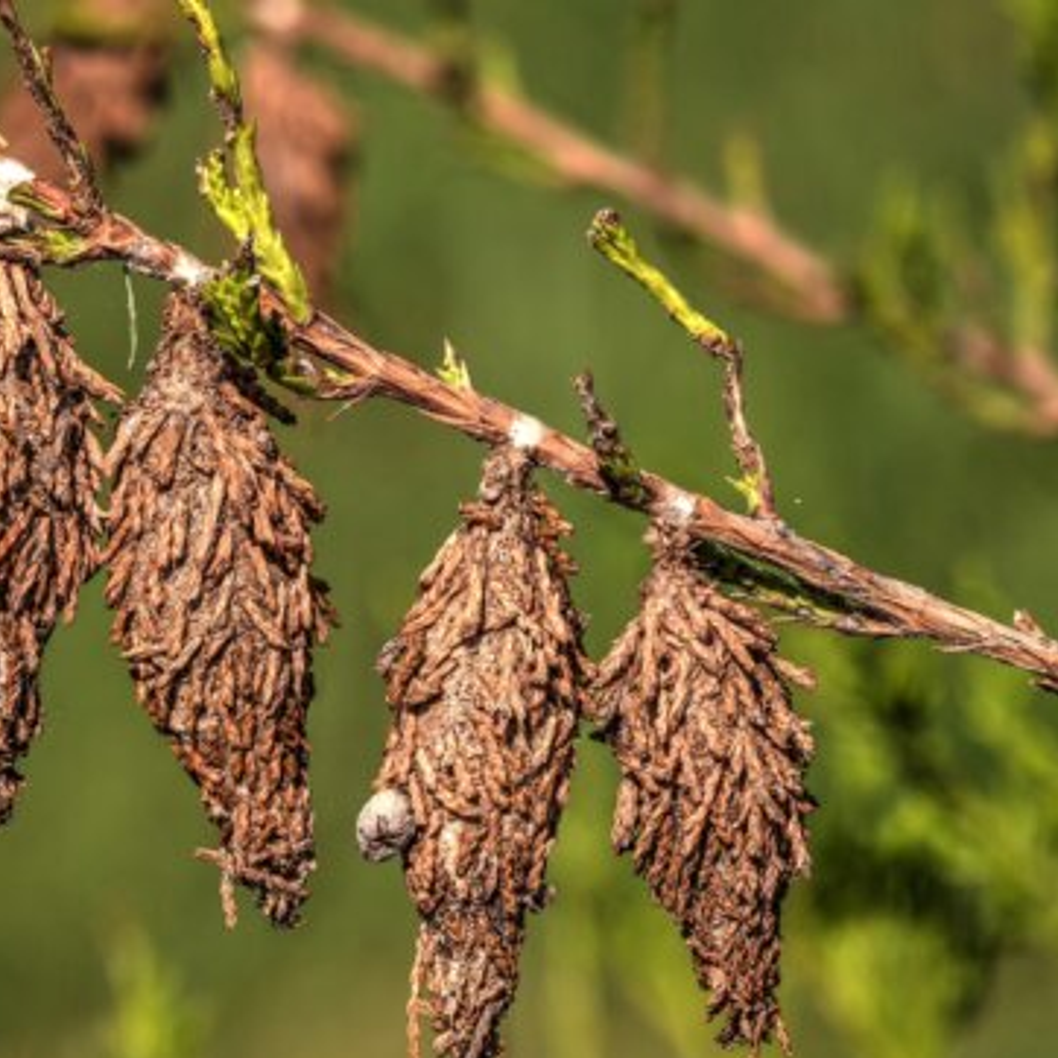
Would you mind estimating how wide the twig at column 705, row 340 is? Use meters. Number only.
0.002

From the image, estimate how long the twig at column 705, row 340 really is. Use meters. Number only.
0.023

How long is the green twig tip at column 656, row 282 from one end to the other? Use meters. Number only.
0.012

